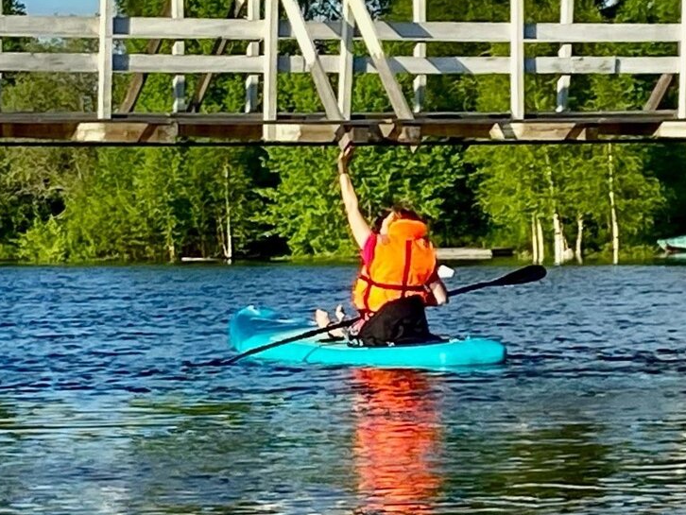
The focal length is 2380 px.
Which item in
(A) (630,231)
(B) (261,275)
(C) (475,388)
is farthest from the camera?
(A) (630,231)

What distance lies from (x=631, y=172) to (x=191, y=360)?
158 ft

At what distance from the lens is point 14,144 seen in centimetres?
2574

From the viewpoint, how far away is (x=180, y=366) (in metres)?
28.7

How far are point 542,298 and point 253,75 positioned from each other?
20.3m

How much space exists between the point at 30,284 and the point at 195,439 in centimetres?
3783

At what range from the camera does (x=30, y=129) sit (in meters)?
25.2

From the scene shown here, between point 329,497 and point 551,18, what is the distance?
5950 cm

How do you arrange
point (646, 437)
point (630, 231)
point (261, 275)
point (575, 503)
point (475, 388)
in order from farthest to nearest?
point (630, 231) → point (261, 275) → point (475, 388) → point (646, 437) → point (575, 503)

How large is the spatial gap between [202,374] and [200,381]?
95 cm

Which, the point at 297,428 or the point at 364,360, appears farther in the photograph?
the point at 364,360

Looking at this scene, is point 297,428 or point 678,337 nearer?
point 297,428

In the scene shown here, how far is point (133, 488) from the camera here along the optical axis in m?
16.7

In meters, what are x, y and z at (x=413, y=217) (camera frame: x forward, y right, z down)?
(26.10, 0.77, -0.44)

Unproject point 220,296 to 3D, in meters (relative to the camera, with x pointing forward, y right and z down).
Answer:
(49.09, -2.52, 0.80)

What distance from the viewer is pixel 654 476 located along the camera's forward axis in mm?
17032

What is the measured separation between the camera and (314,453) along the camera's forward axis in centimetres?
1880

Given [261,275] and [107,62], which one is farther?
[261,275]

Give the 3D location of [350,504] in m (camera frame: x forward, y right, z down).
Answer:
(15.83, 0.05, 1.64)

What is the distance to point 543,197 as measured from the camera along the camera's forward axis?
76612 mm

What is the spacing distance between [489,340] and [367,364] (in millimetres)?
1432

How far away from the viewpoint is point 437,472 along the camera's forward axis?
57.5 ft

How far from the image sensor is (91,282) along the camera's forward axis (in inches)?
2331
